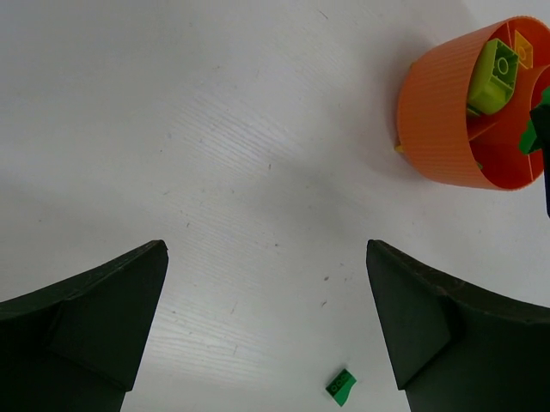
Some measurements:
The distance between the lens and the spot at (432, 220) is 40.9cm.
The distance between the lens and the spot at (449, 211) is 42.0cm.
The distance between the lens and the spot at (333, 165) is 33.7cm.
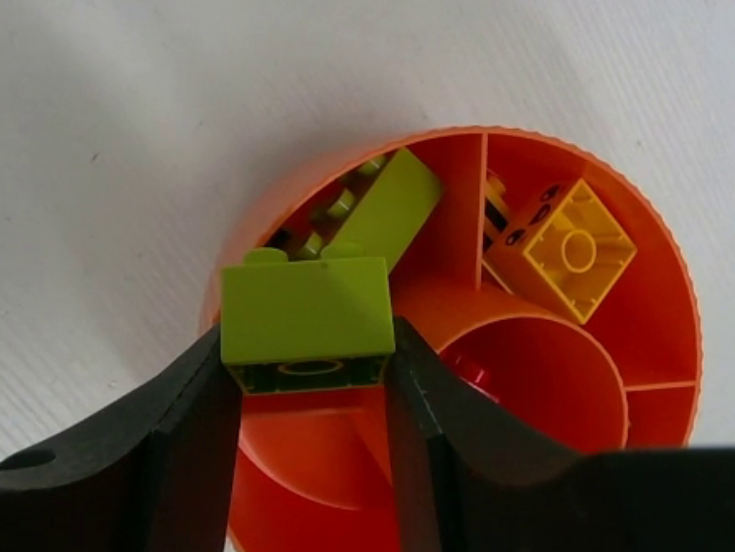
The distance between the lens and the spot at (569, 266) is 19.8cm.
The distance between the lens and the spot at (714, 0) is 28.9cm.
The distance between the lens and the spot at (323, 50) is 24.7cm.
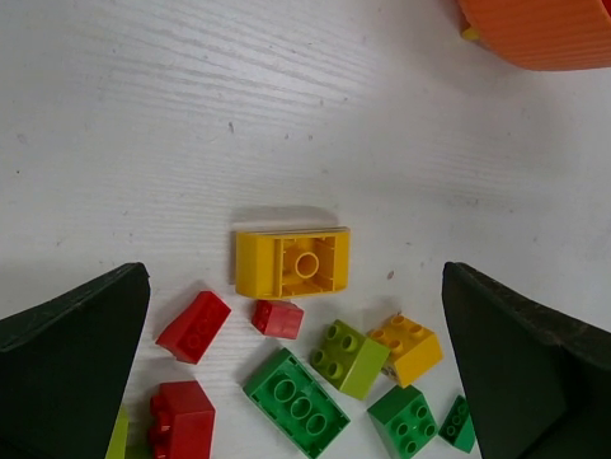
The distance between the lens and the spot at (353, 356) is 26.3cm.
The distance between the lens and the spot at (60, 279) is 21.8cm.
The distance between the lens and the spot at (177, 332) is 23.5cm.
